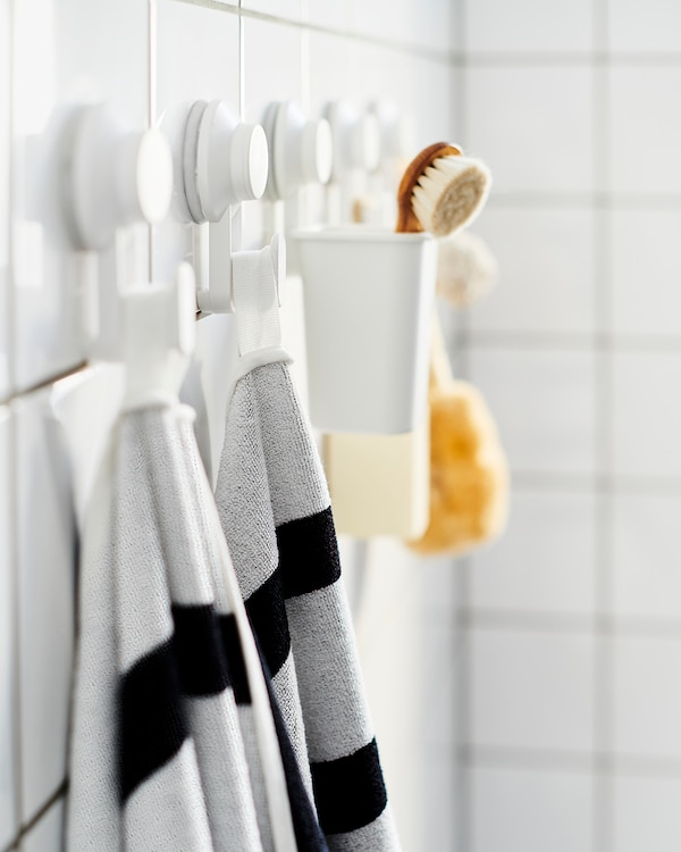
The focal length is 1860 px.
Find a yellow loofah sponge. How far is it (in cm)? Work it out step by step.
Position in the image: (462, 468)
Edges: (439, 345), (467, 550)
Span in the image = √((467 − 439)² + (550 − 345)²) = 207 px
Actual span ≈ 16.6 cm
Depth = focal length × actual span ÷ span in the image = 1860 × 16.6 ÷ 207 = 149.2 cm
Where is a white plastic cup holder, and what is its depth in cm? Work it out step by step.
Position in the image: (368, 326)
Edges: (366, 228), (370, 433)
Span in the image = √((370 − 366)² + (433 − 228)²) = 205 px
Actual span ≈ 11.0 cm
Depth = focal length × actual span ÷ span in the image = 1860 × 11.0 ÷ 205 = 99.8 cm
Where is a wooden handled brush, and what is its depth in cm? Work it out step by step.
Position in the image: (440, 191)
Edges: (396, 230), (479, 160)
Span in the image = √((479 − 396)² + (230 − 160)²) = 109 px
Actual span ≈ 5.7 cm
Depth = focal length × actual span ÷ span in the image = 1860 × 5.7 ÷ 109 = 97.3 cm
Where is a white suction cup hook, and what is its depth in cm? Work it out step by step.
Position in the image: (115, 177)
Edges: (103, 248), (110, 107)
Span in the image = √((110 − 103)² + (248 − 107)²) = 141 px
Actual span ≈ 5.6 cm
Depth = focal length × actual span ÷ span in the image = 1860 × 5.6 ÷ 141 = 73.9 cm
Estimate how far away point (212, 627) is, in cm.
76.1
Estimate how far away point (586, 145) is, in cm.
201.7
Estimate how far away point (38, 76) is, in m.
0.72
